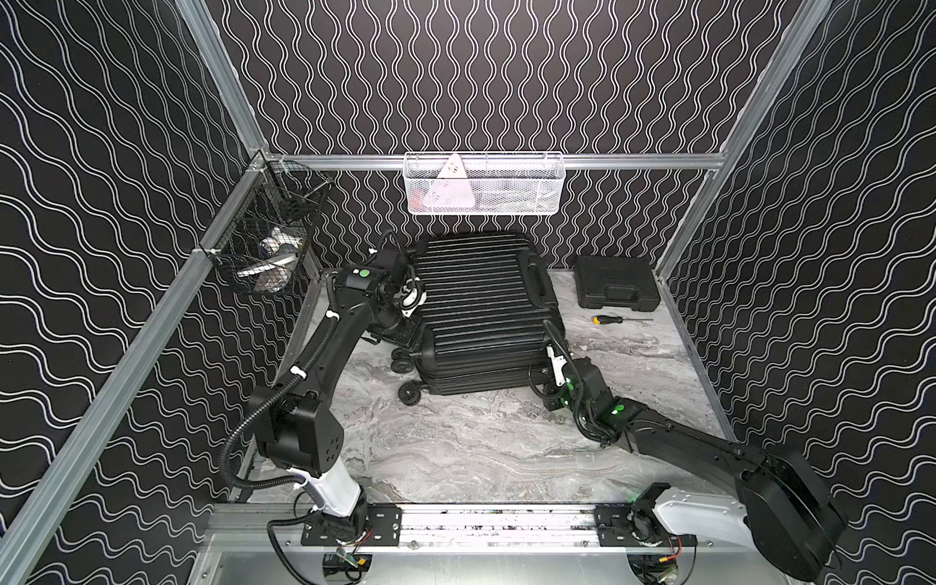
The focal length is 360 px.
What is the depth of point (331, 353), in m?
0.489
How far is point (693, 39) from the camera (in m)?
0.765
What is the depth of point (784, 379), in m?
0.760
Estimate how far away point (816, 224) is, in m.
0.694
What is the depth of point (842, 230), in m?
0.649
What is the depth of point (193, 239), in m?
0.720
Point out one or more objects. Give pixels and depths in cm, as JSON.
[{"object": "yellow black handled screwdriver", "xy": [597, 319], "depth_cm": 107.9}, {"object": "black wire mesh basket", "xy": [262, 244], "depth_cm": 85.6}, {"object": "black plastic tool case", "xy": [623, 282], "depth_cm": 112.6}]
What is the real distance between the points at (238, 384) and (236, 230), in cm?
35.9
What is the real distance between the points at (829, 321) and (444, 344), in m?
0.725
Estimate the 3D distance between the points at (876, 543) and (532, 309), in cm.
68.7
